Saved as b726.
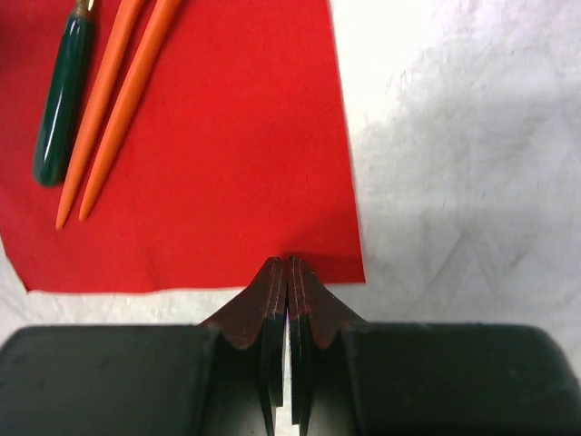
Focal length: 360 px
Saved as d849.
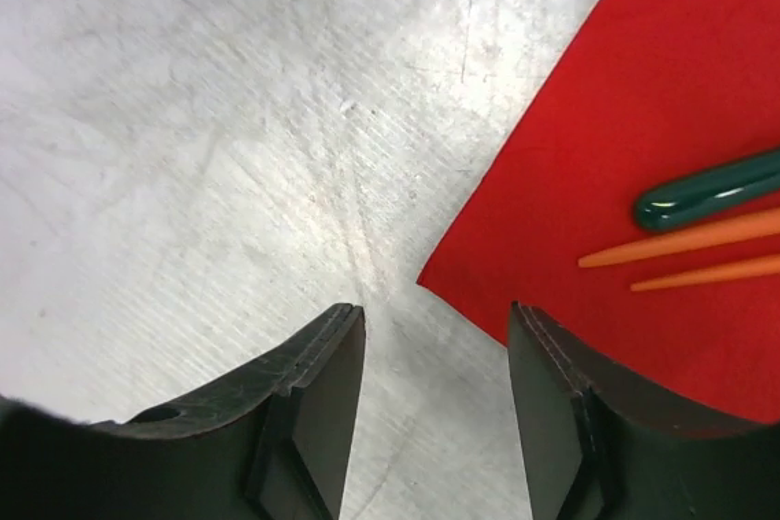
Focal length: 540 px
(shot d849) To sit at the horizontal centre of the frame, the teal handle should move left.
